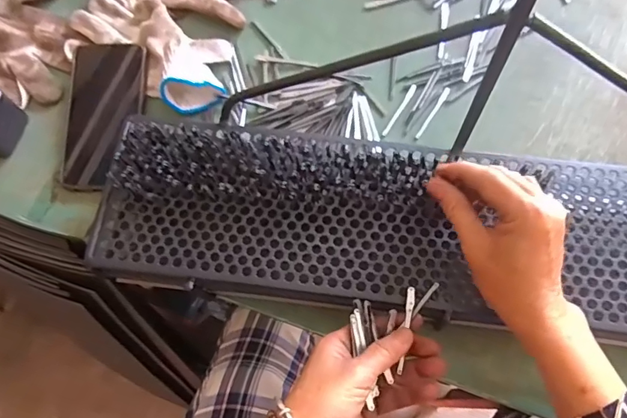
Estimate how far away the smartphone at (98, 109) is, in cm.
48.8
